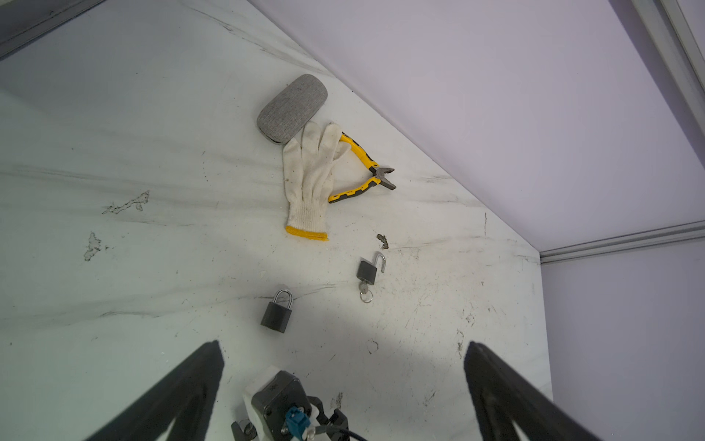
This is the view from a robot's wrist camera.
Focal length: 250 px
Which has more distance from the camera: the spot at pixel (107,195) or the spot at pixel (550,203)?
The spot at pixel (550,203), I'd say.
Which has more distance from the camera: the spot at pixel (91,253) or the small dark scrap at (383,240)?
The small dark scrap at (383,240), I'd say.
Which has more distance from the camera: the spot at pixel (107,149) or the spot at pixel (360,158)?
The spot at pixel (360,158), I'd say.
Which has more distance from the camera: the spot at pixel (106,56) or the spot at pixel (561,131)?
The spot at pixel (561,131), I'd say.
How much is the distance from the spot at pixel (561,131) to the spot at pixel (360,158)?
Straight line: 41.8 cm.
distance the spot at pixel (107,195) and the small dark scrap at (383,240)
Roughly 39.6 cm.
